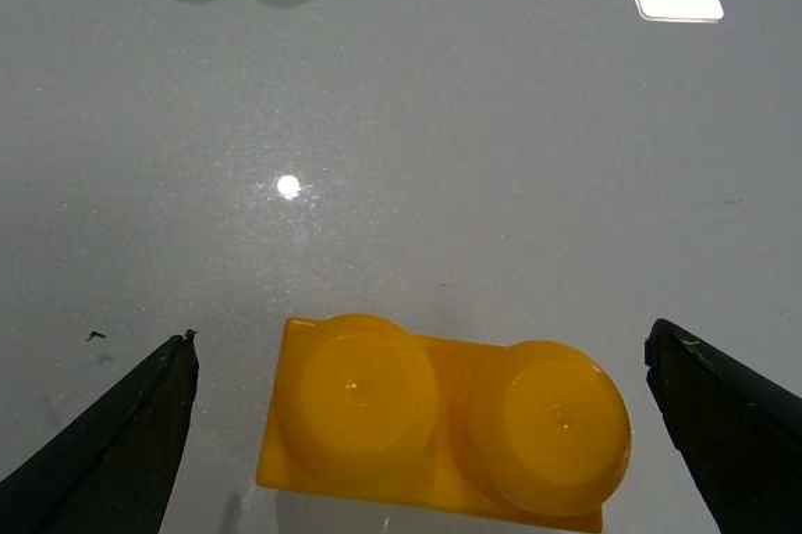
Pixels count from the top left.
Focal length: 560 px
1. How much should the hand move in the plane at right angles to the fingers to point right at the yellow block?
0.3 inches to the right; 0.3 inches down
